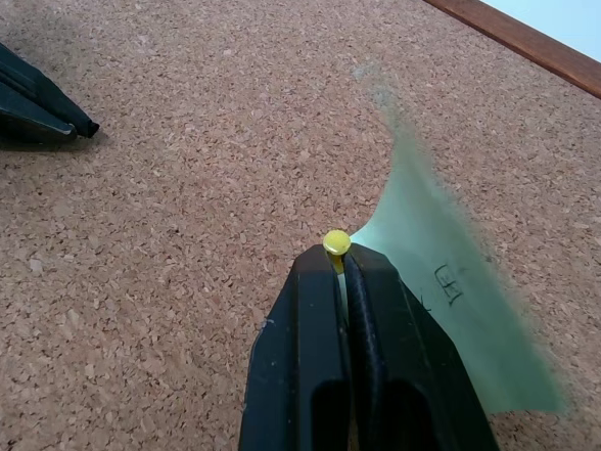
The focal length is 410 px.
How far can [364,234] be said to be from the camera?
0.115m

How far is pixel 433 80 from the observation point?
156 millimetres

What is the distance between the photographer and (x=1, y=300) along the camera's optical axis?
0.328 feet

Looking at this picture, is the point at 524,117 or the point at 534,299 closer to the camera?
the point at 534,299

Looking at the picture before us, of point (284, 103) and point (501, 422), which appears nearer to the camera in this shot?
point (501, 422)

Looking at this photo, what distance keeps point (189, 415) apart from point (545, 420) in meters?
0.080

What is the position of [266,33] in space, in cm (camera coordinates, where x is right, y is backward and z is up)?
(-1.5, -16.8, 8.1)

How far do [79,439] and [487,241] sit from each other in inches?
4.47

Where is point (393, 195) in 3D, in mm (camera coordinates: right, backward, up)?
(28, -124, 9)

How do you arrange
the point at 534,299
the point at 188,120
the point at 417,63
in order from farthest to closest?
the point at 417,63, the point at 188,120, the point at 534,299

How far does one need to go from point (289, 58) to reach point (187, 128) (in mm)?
53

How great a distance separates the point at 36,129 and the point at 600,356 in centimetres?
16.8

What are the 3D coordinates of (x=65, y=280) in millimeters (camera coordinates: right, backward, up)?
(-61, -103, -14)

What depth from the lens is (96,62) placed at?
153 millimetres

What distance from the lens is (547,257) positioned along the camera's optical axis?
11.4 centimetres

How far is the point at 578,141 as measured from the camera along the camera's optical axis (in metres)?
0.141

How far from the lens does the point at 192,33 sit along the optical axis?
16.5 centimetres

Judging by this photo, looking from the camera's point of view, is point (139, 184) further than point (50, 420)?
Yes

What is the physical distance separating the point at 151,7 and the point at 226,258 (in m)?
0.133

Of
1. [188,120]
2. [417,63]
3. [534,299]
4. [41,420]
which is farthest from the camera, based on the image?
[417,63]

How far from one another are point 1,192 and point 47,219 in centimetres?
1.9

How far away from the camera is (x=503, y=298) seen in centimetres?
10.7

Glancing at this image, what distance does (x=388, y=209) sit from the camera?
0.121m
